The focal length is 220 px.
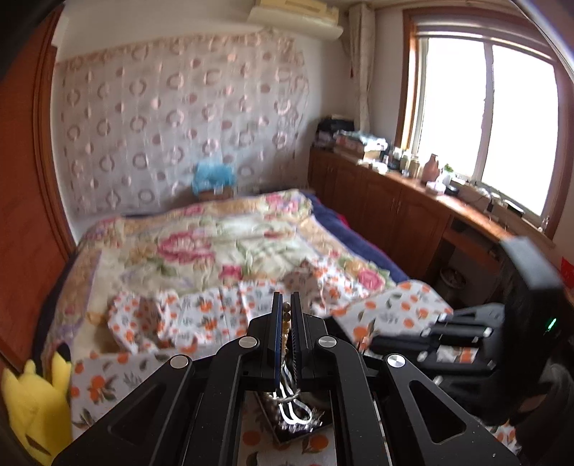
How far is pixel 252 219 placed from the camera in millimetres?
1187

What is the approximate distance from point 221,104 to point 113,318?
1730mm

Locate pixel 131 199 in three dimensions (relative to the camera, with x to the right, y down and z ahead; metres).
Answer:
(-1.351, -0.387, 1.557)

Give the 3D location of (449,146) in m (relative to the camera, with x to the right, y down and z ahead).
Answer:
(1.292, -0.776, 1.272)

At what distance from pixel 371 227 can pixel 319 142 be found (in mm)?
1014

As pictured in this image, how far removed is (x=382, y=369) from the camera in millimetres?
65

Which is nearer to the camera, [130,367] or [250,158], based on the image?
[130,367]

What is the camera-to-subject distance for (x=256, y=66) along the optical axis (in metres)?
1.42

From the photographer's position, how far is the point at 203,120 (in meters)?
1.53

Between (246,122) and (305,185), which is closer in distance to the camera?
(246,122)

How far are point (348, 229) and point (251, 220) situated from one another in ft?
1.74

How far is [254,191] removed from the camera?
204.0cm

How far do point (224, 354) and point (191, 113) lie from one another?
6.283ft

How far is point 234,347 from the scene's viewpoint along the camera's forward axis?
0.08m

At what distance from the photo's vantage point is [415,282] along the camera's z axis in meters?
0.41

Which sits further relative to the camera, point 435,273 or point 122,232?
point 435,273

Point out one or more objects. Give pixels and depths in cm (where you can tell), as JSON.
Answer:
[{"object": "tray", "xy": [297, 425], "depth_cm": 17.3}, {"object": "beads", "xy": [286, 317]}]

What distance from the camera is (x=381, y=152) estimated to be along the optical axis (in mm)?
1605
